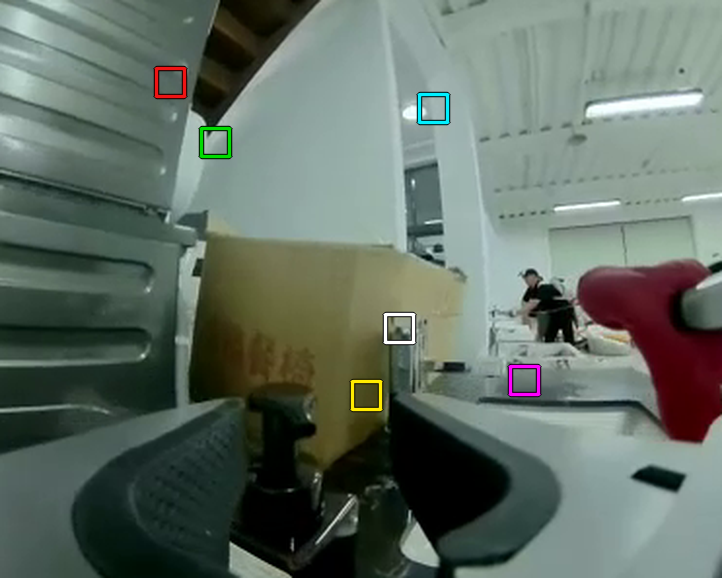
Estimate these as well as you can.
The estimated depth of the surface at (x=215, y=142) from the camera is 160.0 cm.
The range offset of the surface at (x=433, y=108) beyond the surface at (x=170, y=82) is 150.3 cm.
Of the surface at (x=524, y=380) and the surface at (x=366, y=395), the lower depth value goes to the surface at (x=366, y=395).
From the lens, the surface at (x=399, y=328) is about 40.4 cm away.
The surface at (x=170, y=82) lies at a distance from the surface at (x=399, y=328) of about 52.7 cm.
